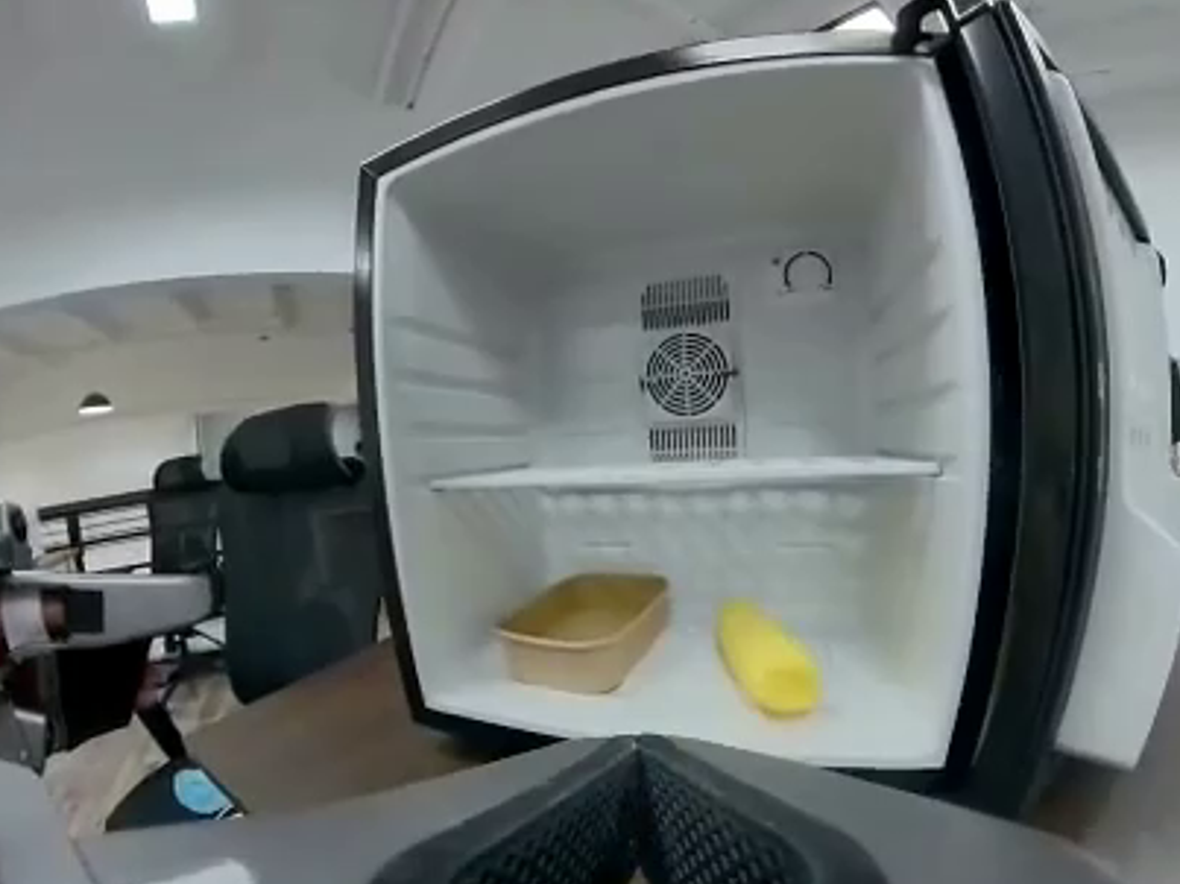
Distance of the fan grille from the lens? (in centimeters)
Roughly 43.3 cm from the viewpoint.
will need to grip the fan grille, how wide is it
(in centimeters)
Roughly 8.3 cm.
